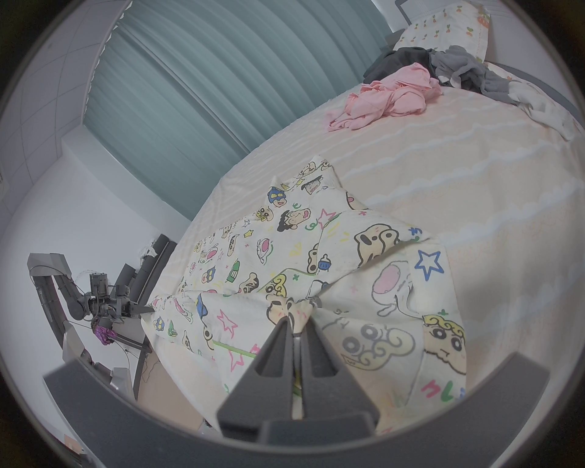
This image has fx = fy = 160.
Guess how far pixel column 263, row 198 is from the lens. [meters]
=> 0.401 metres
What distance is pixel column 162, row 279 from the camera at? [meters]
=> 0.694 metres
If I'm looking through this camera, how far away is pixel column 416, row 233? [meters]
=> 0.108 metres
